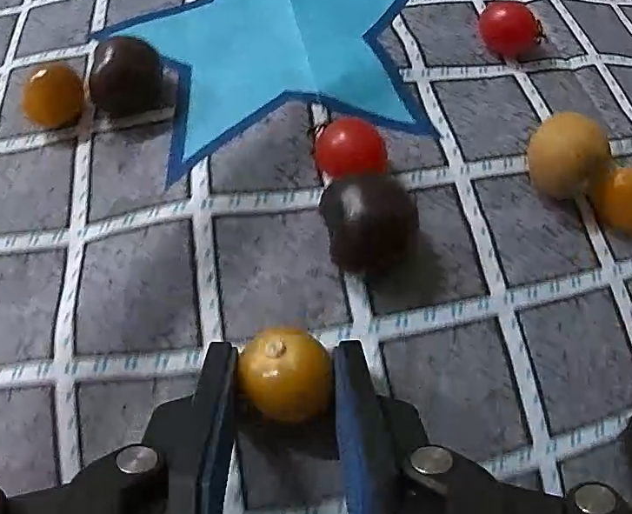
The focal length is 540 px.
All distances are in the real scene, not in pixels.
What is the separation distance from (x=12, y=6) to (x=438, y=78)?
19.3 cm

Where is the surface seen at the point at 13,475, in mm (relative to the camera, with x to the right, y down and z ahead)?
(-77, 58, 115)

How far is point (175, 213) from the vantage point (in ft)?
0.492

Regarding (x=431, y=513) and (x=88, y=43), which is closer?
(x=431, y=513)

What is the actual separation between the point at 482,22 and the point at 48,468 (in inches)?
7.94

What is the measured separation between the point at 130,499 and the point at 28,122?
147 mm

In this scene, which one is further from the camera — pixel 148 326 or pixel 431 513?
pixel 148 326

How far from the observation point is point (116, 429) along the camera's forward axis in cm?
12.3

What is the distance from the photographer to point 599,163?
141mm

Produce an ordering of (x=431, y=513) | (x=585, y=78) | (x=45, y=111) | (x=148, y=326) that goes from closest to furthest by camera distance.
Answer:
(x=431, y=513) < (x=148, y=326) < (x=45, y=111) < (x=585, y=78)

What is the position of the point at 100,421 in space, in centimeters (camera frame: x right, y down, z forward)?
(-5.4, 4.2, 12.3)

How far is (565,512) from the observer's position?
2.76 inches

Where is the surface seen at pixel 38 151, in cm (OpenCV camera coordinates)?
(-9.4, -3.5, 16.2)

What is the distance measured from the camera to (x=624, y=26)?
0.200 m

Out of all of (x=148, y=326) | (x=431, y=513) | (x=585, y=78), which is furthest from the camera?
(x=585, y=78)

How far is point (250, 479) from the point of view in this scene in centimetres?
12.0

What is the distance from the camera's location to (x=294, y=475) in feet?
0.395

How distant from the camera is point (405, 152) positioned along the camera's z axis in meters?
0.163

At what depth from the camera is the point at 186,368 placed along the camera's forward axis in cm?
13.1

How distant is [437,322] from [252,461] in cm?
5.9

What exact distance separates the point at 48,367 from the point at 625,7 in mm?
279

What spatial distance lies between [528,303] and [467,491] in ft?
0.258

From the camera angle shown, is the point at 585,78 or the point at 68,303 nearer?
the point at 68,303
